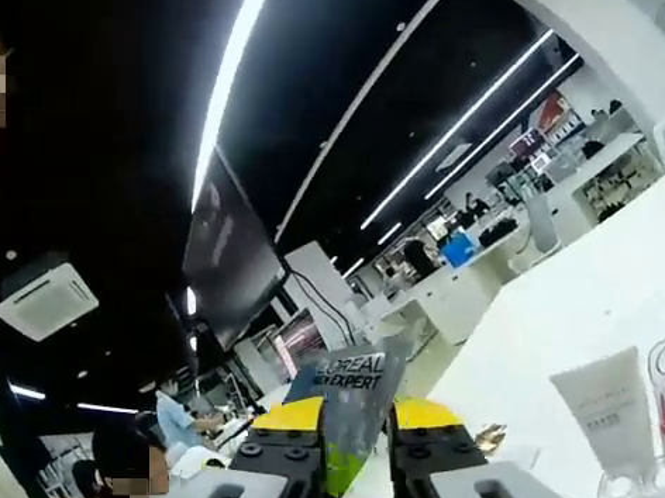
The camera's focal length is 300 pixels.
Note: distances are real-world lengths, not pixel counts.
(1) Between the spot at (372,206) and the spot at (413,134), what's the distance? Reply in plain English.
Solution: Just about 152 centimetres.
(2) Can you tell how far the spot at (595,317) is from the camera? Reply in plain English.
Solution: It's 39 centimetres away.
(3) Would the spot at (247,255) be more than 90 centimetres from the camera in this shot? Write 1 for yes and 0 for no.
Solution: 0
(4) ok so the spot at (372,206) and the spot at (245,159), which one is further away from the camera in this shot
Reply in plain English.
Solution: The spot at (372,206) is further away.
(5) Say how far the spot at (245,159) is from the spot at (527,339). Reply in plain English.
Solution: Best guess: 279 centimetres.
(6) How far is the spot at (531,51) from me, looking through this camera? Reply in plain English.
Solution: It's 310 centimetres away.
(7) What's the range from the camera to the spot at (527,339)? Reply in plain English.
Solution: 55 centimetres from the camera.
